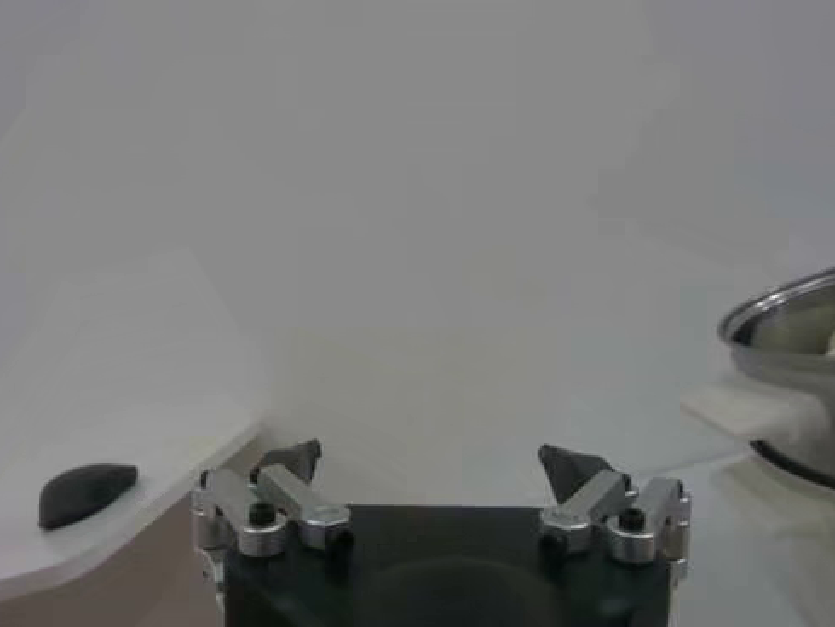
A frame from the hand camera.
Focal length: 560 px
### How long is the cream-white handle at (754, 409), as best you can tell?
0.081 meters.

